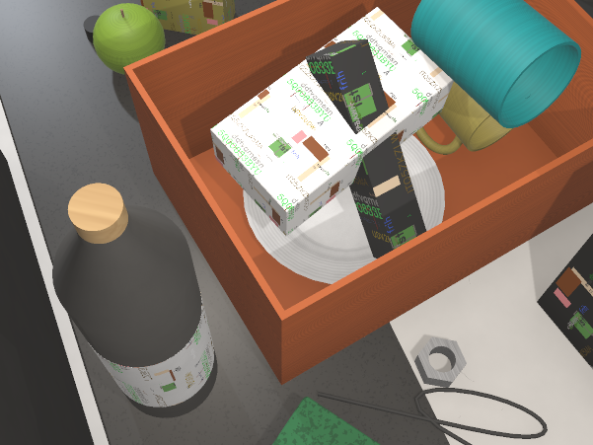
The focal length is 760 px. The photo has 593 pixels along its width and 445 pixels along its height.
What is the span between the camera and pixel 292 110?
656 mm

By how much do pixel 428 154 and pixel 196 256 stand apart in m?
0.259

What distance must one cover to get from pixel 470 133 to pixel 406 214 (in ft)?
0.376

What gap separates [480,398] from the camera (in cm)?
68.8

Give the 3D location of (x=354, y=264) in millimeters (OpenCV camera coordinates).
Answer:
(56, 41, 732)

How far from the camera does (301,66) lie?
0.671 meters

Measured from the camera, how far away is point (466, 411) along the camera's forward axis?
0.682m

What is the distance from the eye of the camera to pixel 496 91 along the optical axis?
58.9 centimetres

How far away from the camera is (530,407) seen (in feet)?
2.249

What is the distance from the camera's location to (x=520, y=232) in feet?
2.351

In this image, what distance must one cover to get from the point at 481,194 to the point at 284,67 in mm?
238

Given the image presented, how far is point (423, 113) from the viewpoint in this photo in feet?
2.252

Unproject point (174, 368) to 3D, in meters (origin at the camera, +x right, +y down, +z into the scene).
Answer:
(-0.090, 0.108, 0.563)

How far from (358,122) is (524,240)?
0.226 meters

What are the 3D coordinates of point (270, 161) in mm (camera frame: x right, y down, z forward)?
(-21, -51, 638)

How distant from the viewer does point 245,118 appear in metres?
0.652

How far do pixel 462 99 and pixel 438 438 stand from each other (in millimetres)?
318
